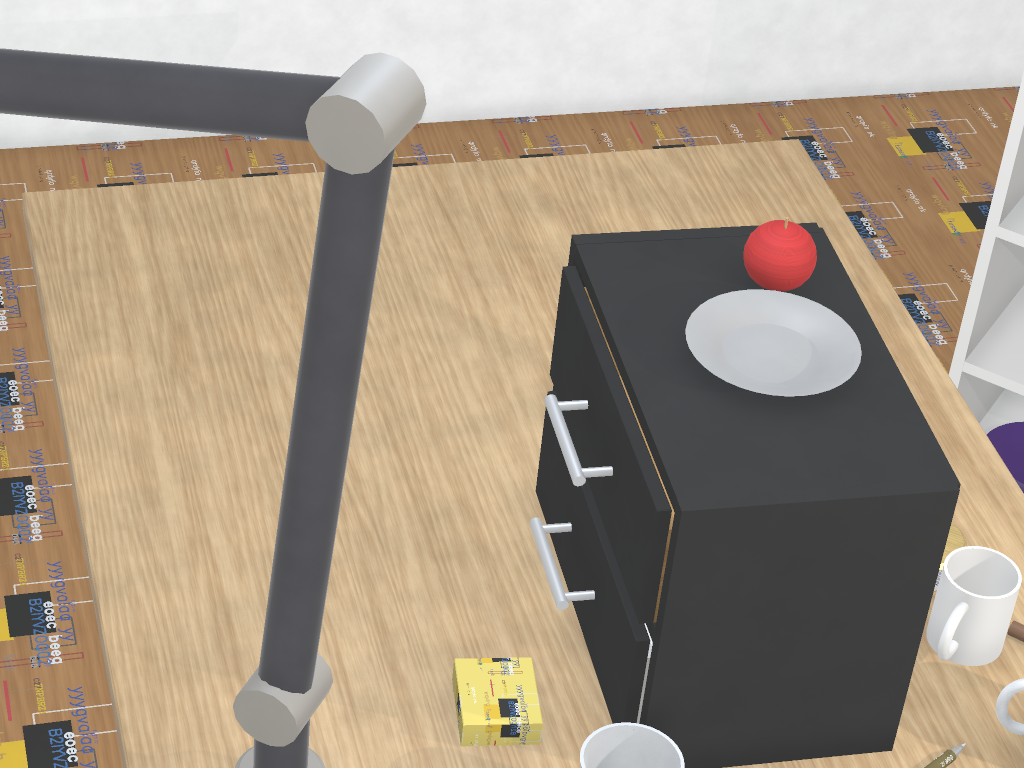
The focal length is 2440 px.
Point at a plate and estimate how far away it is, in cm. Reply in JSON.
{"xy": [773, 342], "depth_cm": 203.9}
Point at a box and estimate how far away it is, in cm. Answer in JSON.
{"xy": [497, 701], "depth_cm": 206.0}
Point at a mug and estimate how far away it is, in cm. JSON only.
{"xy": [973, 606], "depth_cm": 214.1}
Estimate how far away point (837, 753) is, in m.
2.08
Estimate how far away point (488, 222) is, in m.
2.67
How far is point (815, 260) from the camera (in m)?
2.09
